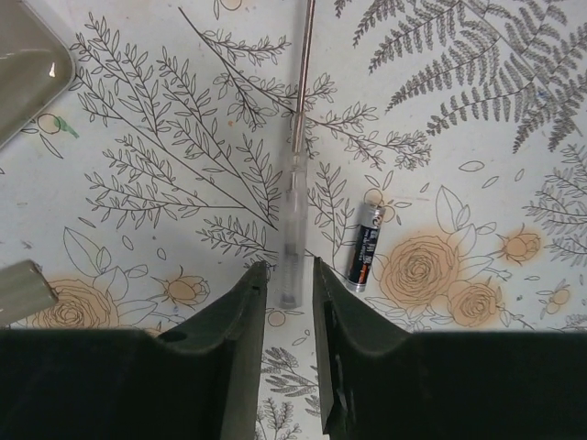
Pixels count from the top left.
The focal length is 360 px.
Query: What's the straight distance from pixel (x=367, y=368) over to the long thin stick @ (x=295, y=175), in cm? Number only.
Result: 12.0
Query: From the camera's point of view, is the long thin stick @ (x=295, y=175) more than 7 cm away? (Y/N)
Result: Y
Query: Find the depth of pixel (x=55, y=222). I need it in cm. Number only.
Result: 15.4
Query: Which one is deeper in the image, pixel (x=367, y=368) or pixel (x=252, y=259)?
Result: pixel (x=252, y=259)
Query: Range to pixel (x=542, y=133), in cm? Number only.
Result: 16.8
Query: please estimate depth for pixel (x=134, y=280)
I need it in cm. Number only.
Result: 16.7
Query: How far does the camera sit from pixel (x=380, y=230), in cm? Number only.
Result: 17.4
